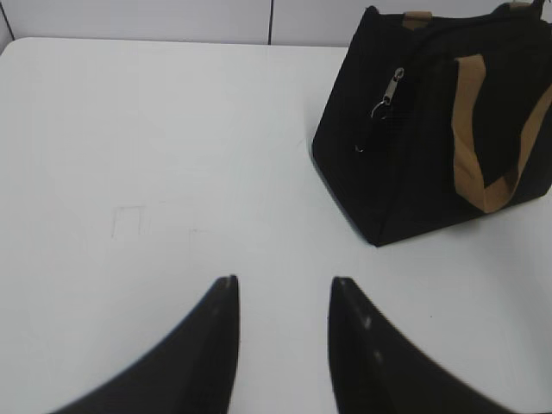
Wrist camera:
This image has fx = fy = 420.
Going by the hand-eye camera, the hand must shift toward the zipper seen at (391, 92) up.
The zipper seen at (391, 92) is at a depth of 37.4cm.
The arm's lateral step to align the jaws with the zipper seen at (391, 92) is 9.7cm right.
